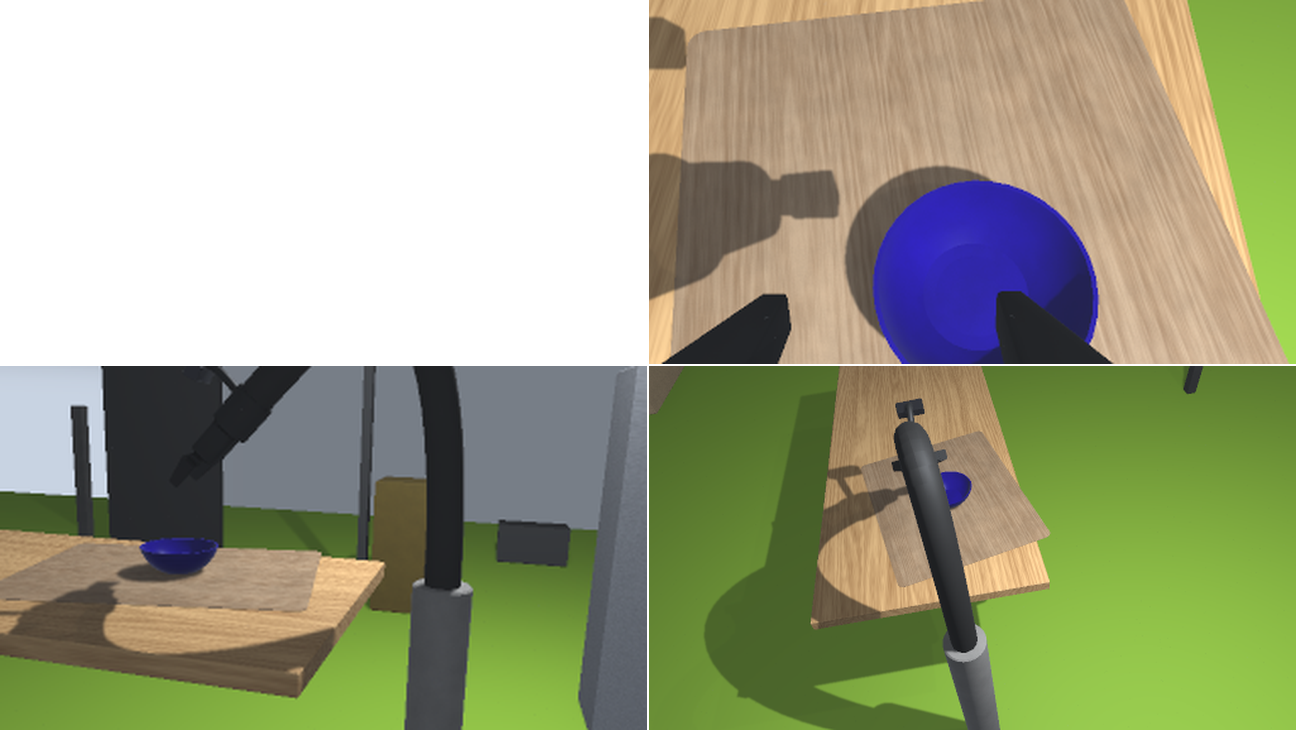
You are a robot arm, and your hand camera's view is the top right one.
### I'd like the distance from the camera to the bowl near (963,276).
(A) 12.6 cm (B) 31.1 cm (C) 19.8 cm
(B)

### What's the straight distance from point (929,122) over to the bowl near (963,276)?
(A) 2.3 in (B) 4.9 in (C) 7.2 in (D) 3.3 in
(B)

